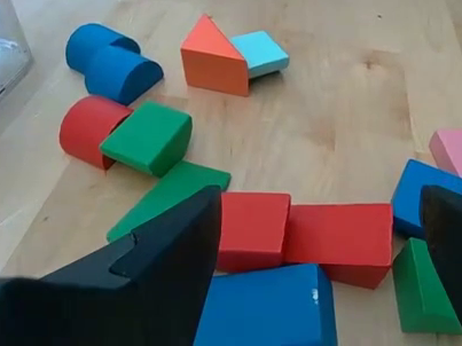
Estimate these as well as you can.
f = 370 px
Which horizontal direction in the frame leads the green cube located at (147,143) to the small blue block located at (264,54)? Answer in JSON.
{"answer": "right"}
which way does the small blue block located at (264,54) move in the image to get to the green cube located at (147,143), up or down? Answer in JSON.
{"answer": "down"}
